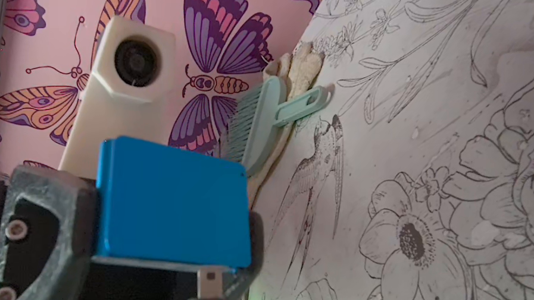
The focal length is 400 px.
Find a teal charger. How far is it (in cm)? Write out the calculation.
Position in the image: (173, 196)
Endpoints: (99, 199), (249, 210)
Size in pixels = √((249 − 99)² + (210 − 199)²) = 150 px
True size ≈ 4.0 cm
Depth = focal length × true size ÷ size in pixels = 400 × 4.0 ÷ 150 = 10.7 cm
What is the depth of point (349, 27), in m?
0.385
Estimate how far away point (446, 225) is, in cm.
20.8
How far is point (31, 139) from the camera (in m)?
0.696
